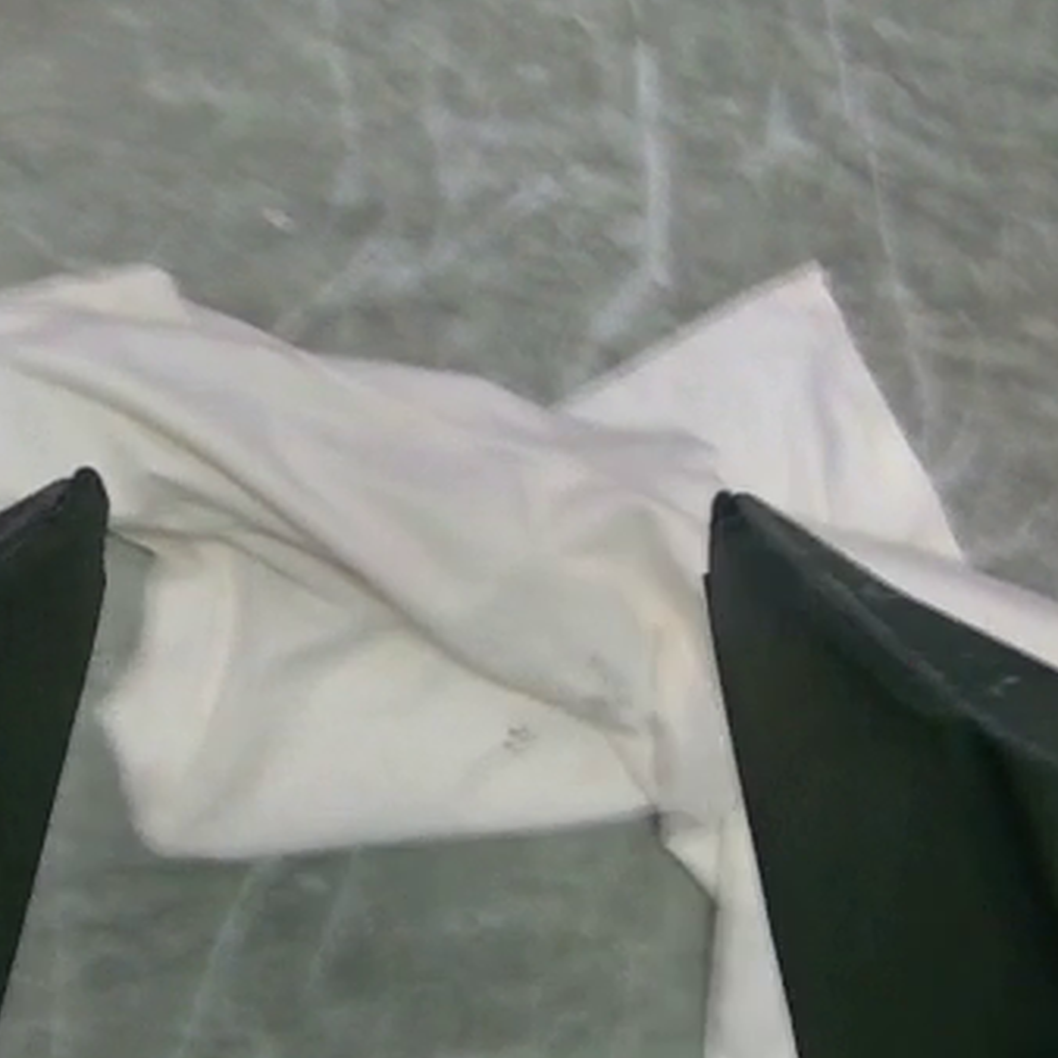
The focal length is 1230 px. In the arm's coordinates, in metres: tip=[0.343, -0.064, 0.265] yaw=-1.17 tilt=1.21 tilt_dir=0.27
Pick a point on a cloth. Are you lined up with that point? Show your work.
Cloth: at (427, 611)
Going straight down, the gripper lands at: (155, 656)
Gap right in the picture: about 0.072 m
Gap up in the picture: about 0.013 m
Picture right, in the arm's axes = (cos(yaw), sin(yaw)) = (cos(-1.17), sin(-1.17)) = (0.390, -0.921)
Picture up, in the arm's axes = (-sin(yaw), cos(yaw)) = (0.921, 0.390)
Move = gap right * picture right + gap up * picture up = 0.072 * (0.390, -0.921) + 0.013 * (0.921, 0.390) = (0.040, -0.061) m
New position = tip + move = (0.343, -0.064) + (0.040, -0.061) = (0.383, -0.125) m
Distance to move = sqrt(0.040^2 + (-0.061)^2) = 0.073 m
Lined up (within 0.02 m)? 0.073 >= 0.02, so no
